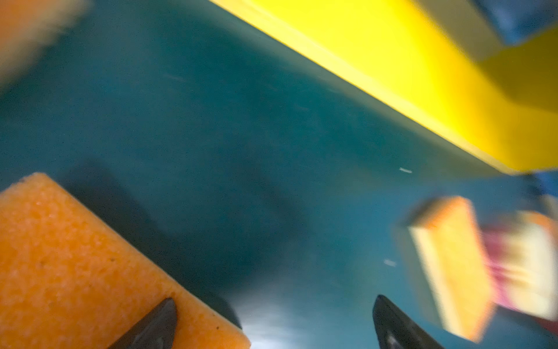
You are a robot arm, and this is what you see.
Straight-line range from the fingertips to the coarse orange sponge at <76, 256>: 8.6 cm.
